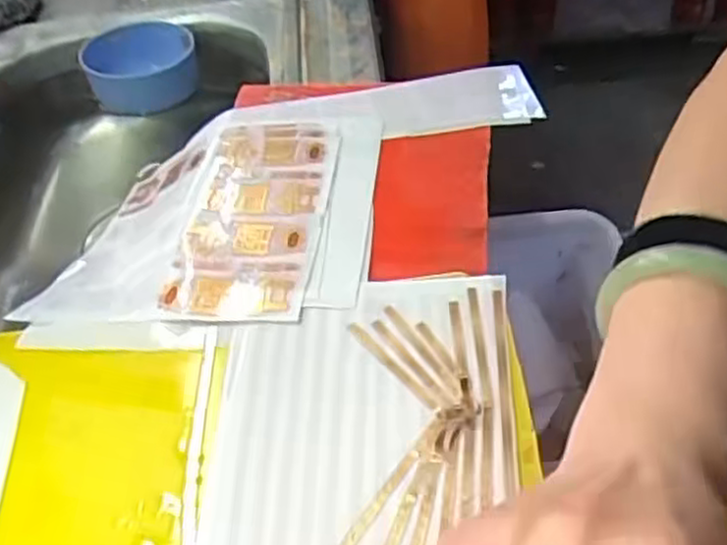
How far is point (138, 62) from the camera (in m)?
0.753
